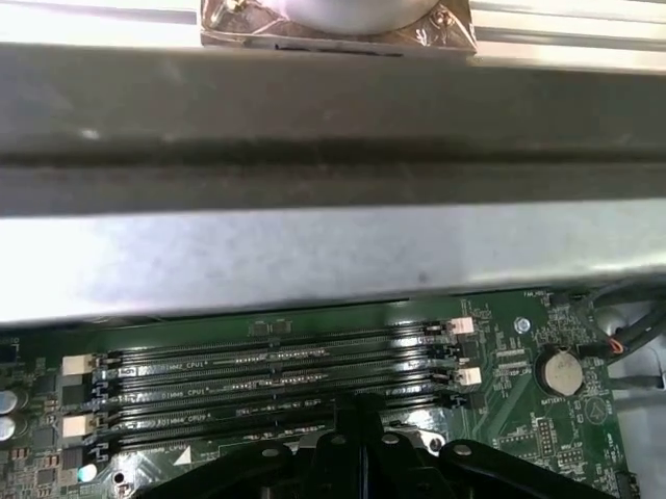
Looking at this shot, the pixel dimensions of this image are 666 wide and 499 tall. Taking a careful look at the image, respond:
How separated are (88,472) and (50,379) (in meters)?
0.04

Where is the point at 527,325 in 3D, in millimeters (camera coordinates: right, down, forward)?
(93, 34, 195)

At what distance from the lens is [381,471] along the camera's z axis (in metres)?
0.10

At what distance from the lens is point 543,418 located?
18.9 centimetres

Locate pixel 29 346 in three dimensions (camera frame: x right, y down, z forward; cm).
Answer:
(-11.4, 3.5, 15.5)

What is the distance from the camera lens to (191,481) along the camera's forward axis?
0.296 ft

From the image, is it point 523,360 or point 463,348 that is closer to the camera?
point 463,348

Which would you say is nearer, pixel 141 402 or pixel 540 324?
pixel 141 402

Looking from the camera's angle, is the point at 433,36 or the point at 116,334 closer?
the point at 116,334

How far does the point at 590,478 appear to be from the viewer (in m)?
0.19

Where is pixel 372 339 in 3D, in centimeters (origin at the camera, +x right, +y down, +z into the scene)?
(1.8, 3.7, 17.9)

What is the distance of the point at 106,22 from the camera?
21.4cm

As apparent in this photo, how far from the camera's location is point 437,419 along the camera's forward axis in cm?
17.9

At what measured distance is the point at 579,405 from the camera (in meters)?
0.19

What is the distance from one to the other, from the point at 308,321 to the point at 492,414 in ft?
0.31

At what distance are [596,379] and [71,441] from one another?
225 mm

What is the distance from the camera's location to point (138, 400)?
156mm

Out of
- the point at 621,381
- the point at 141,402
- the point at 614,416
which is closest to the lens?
the point at 141,402

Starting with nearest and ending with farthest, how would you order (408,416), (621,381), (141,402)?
(141,402) → (408,416) → (621,381)

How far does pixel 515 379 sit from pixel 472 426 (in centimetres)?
3.0

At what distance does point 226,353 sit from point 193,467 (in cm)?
4.4

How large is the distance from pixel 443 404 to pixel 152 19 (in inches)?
9.57

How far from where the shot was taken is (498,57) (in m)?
0.25
